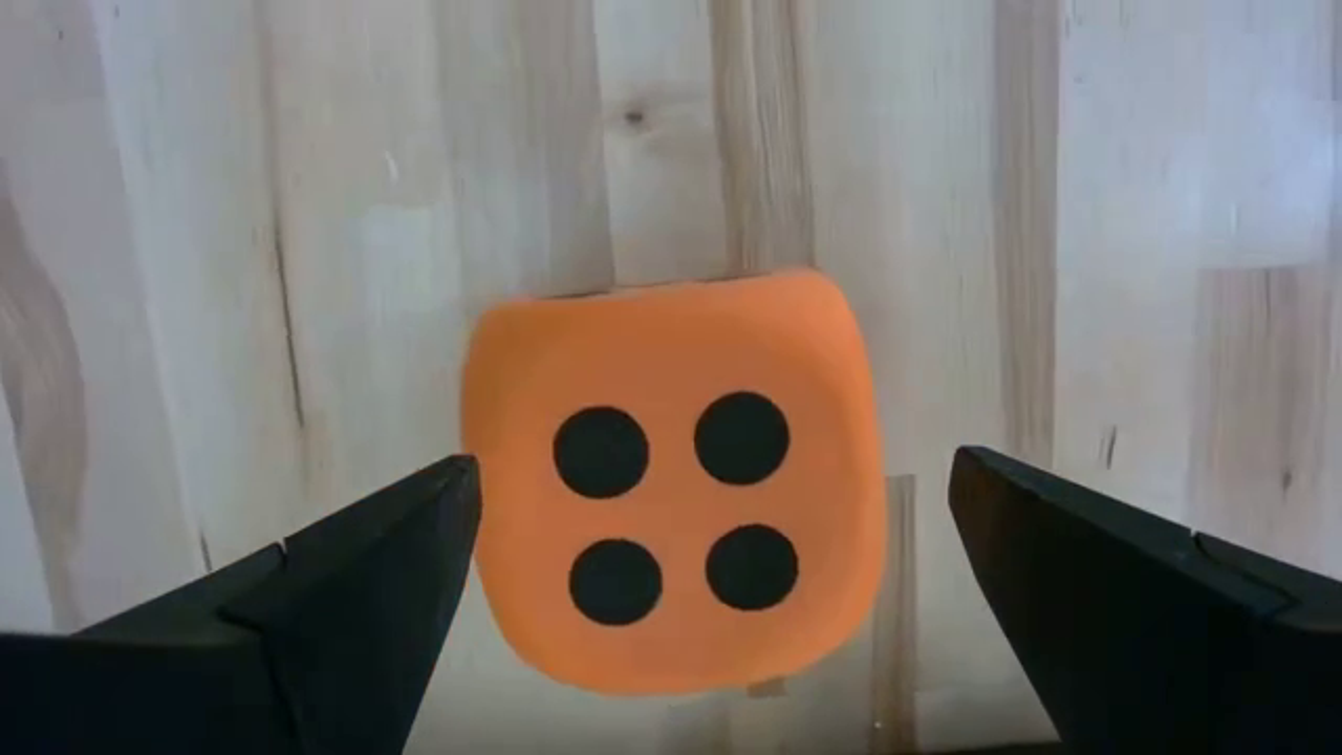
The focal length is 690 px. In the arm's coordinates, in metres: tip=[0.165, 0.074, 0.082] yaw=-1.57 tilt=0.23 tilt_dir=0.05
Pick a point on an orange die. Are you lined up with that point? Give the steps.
Orange die: pixel (667, 405)
Going straight down, the gripper lands at: (727, 466)
Error right in the image ≈ -0.011 m
Error up in the image ≈ 0.011 m
Image right, in the arm's axes = (cos(yaw), sin(yaw)) = (cos(-1.57), sin(-1.57)) = (0.001, -1.000)
Image up, in the arm's axes = (-sin(yaw), cos(yaw)) = (1.000, 0.001)
Move = error right * image right + error up * image up = -0.011 * (0.001, -1.000) + 0.011 * (1.000, 0.001) = (0.011, 0.011) m
New position = tip + move = (0.165, 0.074) + (0.011, 0.011) = (0.176, 0.085) m
Length of the move = sqrt(0.011^2 + 0.011^2) = 0.016 m
Lined up (within 0.02 m)? 0.016 < 0.02, so yes
